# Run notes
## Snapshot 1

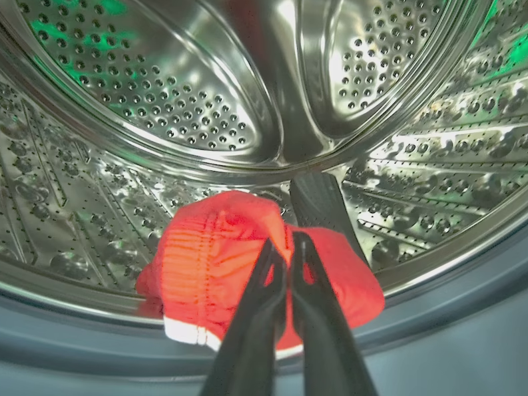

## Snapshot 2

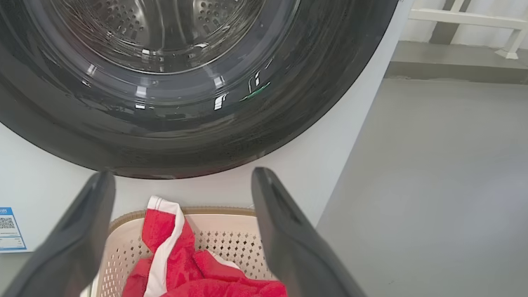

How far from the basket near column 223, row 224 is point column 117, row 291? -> Around 19.6 cm, point to point.
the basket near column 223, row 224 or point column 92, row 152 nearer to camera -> It looks like point column 92, row 152 is nearer.
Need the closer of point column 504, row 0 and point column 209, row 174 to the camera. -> Pretty sure it's point column 209, row 174.
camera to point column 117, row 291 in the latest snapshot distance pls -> About 48.4 cm from the camera.
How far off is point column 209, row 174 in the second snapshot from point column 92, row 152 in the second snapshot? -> ~17.0 cm
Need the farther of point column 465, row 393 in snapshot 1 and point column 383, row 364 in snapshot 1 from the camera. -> It would be point column 383, row 364 in snapshot 1.
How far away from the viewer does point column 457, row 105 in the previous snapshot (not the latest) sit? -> Depth: 30.7 cm.
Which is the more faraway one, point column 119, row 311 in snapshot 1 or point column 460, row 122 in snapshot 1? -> Point column 460, row 122 in snapshot 1 is the farther one.
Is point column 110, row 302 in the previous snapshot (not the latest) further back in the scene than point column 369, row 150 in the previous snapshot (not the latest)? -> no
